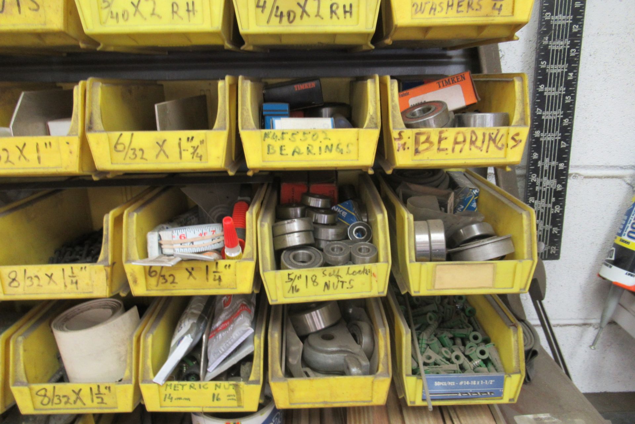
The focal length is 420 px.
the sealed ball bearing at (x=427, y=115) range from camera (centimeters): 30.6
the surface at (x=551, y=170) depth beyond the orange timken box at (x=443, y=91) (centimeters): 14.1
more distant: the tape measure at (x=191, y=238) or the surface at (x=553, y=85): surface at (x=553, y=85)
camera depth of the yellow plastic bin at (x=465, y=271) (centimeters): 31.0
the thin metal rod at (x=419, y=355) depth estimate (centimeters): 34.8
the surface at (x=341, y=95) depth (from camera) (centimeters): 42.5
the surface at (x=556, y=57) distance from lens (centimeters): 46.1
